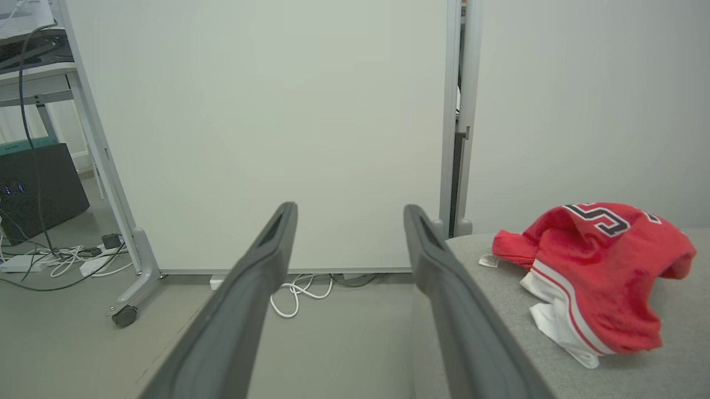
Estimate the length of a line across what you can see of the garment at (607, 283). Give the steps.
Actual size: about 15.2 cm
Edges: (573, 204), (637, 351)
Apparent size = sqrt((637 - 573)^2 + (351 - 204)^2) = 160 px
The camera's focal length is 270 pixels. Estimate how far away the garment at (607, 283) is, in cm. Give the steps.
Distance = focal length * actual size / apparent size = 270 * 15.2 / 160 = 25.6 cm
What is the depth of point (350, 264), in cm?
87.3
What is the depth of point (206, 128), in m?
0.745
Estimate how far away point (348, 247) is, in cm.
85.0
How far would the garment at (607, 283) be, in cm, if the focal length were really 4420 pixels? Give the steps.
Distance = focal length * actual size / apparent size = 4420 * 15.2 / 160 = 419.9 cm
